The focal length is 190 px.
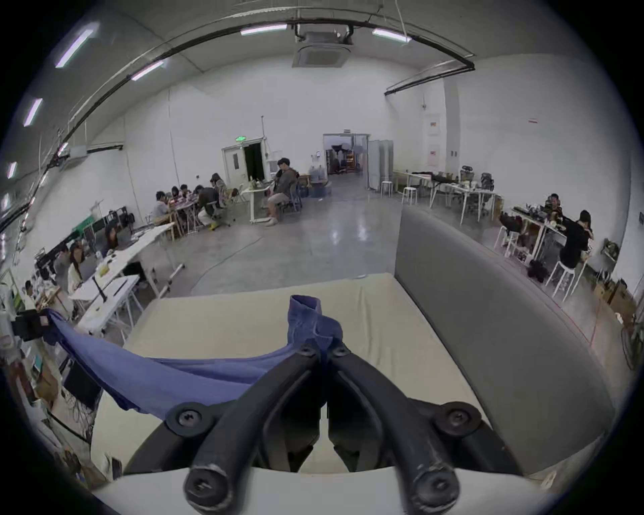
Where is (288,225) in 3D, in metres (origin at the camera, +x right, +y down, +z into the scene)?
(-0.656, -0.639, 3.720)

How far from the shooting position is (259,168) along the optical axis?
5.773 meters

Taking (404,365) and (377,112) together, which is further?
(377,112)

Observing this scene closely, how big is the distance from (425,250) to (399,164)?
6.921 metres

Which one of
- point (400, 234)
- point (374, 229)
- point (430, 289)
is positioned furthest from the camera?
point (374, 229)

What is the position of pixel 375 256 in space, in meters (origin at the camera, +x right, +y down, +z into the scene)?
(0.715, -0.017, 2.464)

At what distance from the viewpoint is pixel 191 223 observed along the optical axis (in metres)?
4.163

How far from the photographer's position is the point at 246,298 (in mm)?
1173

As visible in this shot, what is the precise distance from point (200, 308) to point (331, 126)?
653.1 cm

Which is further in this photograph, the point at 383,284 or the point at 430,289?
the point at 383,284

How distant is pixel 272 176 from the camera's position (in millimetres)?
5808

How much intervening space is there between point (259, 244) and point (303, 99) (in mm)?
5273

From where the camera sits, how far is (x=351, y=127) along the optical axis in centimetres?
551.4

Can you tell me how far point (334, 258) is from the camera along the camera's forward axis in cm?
249.7

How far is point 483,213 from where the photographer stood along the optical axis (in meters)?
4.117

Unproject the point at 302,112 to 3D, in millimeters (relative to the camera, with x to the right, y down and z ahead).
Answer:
(-629, -4755, 5044)

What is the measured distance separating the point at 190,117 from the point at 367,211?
667.0cm

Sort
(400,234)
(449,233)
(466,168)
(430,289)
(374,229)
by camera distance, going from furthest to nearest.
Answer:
(466,168), (374,229), (400,234), (430,289), (449,233)

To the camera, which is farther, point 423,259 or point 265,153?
point 265,153

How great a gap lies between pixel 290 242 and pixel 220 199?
251.8cm

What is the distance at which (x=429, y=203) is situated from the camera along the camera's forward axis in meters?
4.767

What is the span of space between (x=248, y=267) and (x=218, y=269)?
0.465m

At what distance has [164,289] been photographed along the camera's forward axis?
1909 mm
